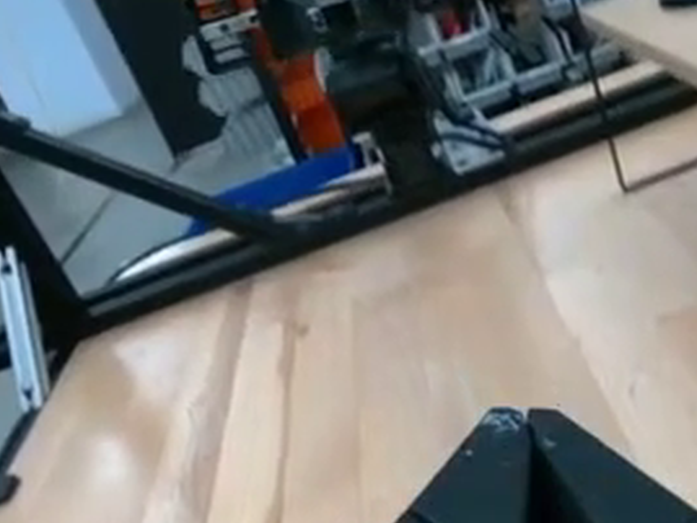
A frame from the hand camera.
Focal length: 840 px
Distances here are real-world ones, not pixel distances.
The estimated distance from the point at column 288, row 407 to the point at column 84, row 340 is 35.0 centimeters.
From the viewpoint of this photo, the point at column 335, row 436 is 51.2 centimeters away.
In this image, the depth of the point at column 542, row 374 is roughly 47.9 centimeters.
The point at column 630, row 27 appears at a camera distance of 50.3 centimeters.
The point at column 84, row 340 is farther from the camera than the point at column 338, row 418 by 31.0 centimeters.
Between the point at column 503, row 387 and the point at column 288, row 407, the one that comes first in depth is the point at column 503, row 387.
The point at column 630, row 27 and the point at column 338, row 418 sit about 30.2 centimeters from each other.
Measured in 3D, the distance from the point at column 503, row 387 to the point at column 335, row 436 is 10.8 centimeters.
